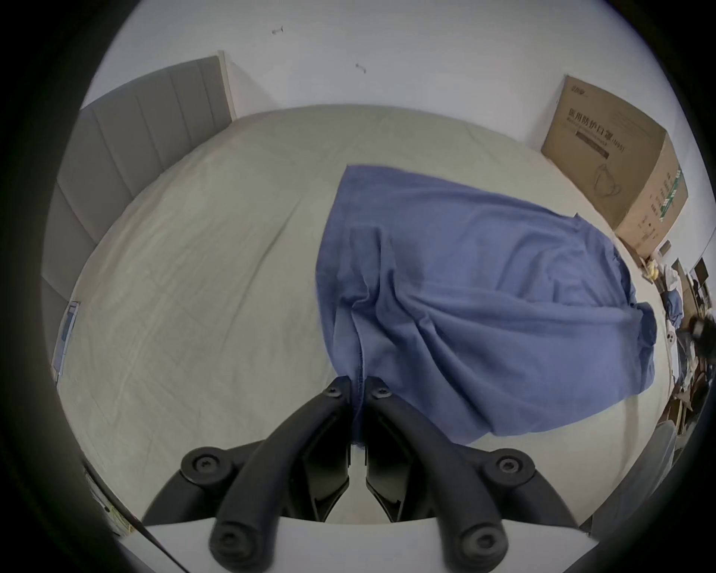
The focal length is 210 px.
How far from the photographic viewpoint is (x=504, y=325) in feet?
0.54

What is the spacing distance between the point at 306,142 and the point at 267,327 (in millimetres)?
411

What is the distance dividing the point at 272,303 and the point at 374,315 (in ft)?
0.30

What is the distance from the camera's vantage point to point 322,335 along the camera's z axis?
0.551ft

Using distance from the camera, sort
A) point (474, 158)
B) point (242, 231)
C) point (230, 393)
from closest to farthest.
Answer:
point (230, 393) < point (242, 231) < point (474, 158)

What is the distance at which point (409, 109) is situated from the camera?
25.30 inches

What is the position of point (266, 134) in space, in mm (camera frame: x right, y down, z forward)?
(-249, -415, 441)

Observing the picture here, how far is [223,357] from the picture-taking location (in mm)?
152

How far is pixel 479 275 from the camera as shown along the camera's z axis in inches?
7.53

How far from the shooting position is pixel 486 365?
148 millimetres

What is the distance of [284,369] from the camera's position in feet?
0.50

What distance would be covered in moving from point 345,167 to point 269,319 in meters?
0.27

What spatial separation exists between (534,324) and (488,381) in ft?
0.27

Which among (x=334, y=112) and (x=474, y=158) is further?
(x=334, y=112)

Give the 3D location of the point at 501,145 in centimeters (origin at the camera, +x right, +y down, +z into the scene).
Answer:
(48.3, -47.7, 49.7)

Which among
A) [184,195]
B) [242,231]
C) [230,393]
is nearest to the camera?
[230,393]

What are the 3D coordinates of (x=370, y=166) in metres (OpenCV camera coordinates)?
(0.020, -0.199, 0.311)

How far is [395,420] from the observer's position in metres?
0.07

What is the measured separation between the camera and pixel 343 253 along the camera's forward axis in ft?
0.68

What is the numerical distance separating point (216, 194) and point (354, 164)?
0.780ft

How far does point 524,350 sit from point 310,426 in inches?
7.43

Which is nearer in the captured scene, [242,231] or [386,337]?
[386,337]
